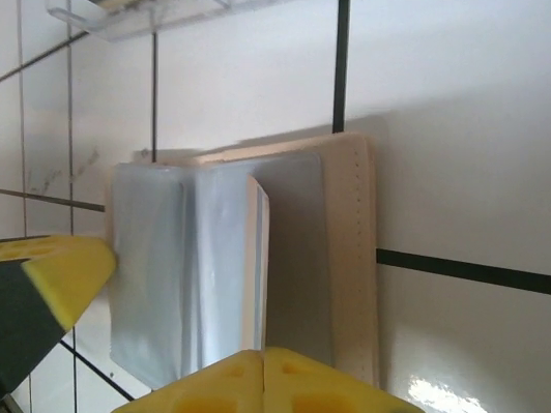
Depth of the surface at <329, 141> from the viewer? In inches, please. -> It's roughly 4.6 inches from the lens.
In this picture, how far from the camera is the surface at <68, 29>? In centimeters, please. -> Estimated at 24.7 centimeters.
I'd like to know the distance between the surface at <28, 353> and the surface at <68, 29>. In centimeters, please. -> That's roughly 19.2 centimeters.
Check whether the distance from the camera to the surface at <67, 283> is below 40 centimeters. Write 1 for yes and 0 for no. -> 1
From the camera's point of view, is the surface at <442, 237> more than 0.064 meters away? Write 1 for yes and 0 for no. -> 1
